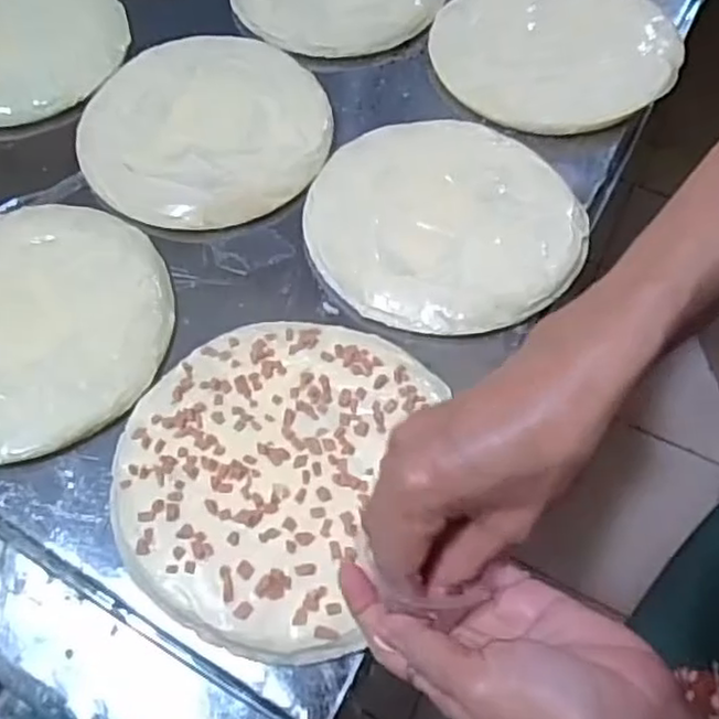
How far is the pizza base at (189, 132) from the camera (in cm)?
60.6
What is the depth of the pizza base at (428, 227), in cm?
54.2
